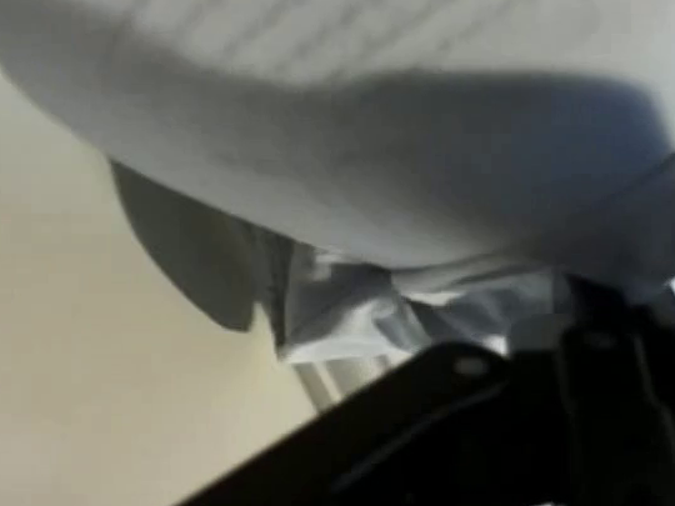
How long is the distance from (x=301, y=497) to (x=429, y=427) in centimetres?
1.8

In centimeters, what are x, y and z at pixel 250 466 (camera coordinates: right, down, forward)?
(-0.9, 2.3, 10.4)

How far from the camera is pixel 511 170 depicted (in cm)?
11.6

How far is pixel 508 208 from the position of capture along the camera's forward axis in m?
0.120

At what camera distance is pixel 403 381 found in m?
0.117

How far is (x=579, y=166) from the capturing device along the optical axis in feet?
0.378

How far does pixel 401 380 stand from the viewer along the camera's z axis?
0.117 m

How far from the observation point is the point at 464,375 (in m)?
0.117

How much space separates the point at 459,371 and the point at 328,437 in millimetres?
20

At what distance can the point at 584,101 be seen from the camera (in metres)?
0.109

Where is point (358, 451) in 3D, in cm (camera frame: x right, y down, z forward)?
(0.3, 2.2, 10.4)

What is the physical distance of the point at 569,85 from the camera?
10.8 cm

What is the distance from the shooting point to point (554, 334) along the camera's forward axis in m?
0.135

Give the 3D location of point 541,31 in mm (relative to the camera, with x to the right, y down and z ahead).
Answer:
(24, -26, 104)
